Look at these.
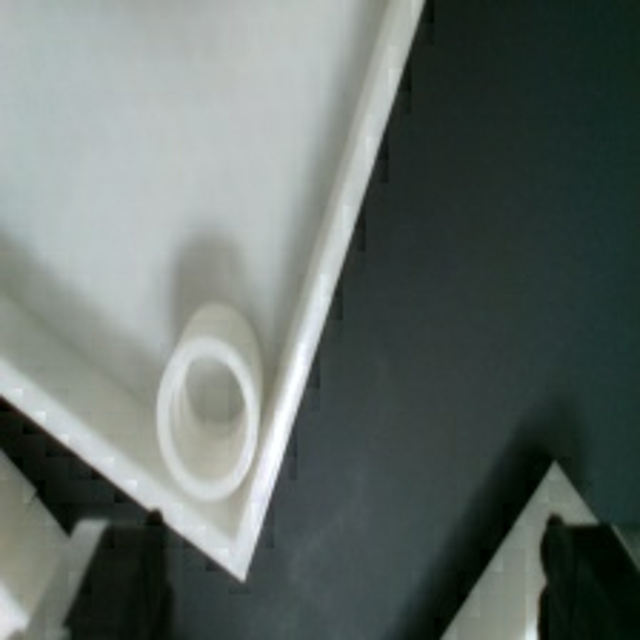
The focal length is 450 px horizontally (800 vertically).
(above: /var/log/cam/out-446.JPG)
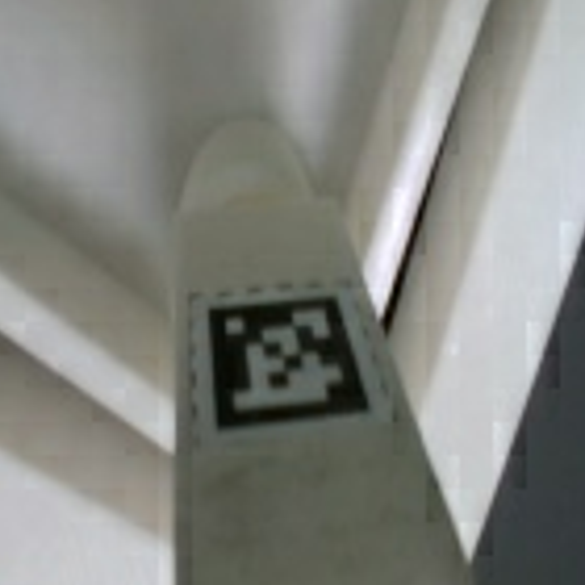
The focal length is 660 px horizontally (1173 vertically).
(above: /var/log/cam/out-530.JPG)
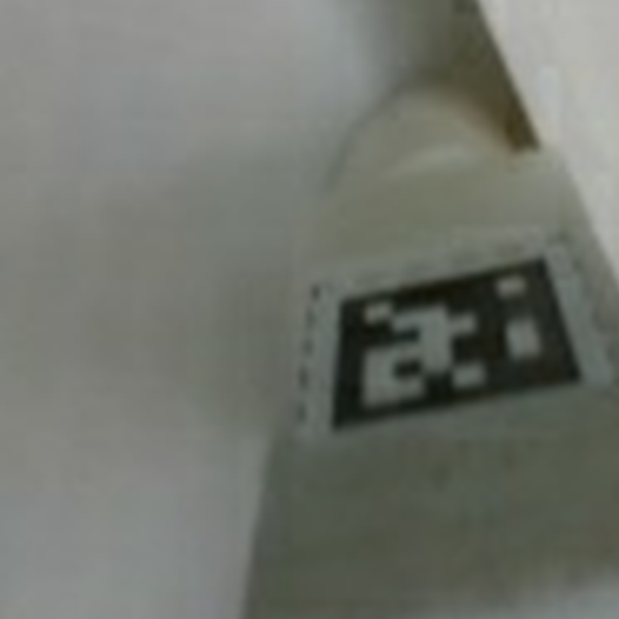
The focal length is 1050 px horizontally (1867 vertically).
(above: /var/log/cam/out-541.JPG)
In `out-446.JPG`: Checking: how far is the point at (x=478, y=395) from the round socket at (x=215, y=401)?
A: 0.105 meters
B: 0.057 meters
A
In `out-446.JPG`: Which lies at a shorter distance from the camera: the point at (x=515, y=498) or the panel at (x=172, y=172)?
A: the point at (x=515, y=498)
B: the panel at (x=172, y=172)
B
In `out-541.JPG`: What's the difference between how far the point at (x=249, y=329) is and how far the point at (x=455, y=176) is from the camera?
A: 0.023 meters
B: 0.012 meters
A
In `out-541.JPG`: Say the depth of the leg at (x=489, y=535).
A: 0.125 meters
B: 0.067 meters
B
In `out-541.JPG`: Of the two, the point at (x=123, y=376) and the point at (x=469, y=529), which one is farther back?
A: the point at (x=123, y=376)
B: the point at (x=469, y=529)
A
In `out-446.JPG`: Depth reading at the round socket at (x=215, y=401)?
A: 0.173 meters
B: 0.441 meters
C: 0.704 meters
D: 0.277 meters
A
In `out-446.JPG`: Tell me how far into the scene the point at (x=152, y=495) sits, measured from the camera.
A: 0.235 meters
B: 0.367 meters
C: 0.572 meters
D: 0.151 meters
D
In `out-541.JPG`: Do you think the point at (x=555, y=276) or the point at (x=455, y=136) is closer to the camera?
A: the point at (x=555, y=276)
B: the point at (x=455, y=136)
A
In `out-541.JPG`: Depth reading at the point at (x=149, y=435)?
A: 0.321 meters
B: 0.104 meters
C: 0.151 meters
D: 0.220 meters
C
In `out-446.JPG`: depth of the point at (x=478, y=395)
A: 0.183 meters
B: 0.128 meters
A
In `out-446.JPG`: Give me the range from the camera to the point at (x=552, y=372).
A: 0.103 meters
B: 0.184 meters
B
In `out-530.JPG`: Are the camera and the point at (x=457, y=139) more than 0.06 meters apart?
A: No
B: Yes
B
